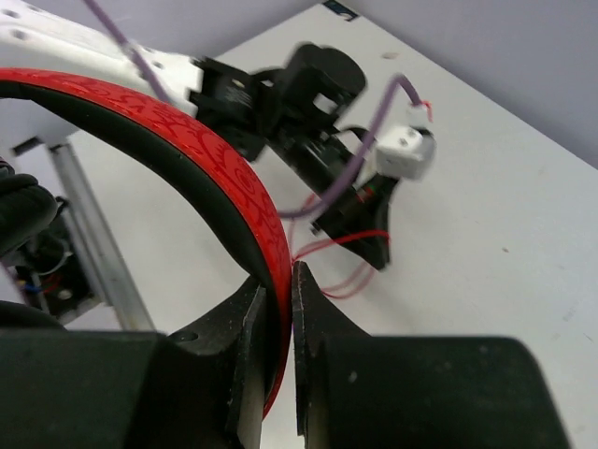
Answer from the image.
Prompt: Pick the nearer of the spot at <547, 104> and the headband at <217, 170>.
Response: The headband at <217, 170>.

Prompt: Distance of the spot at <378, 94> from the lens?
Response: Roughly 71.4 cm.

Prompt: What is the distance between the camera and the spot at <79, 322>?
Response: Roughly 55.4 cm.

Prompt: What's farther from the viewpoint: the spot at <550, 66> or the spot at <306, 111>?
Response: The spot at <550, 66>.

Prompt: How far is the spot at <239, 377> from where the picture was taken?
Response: Roughly 6.5 cm.

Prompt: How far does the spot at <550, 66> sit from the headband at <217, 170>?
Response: Roughly 66.2 cm.

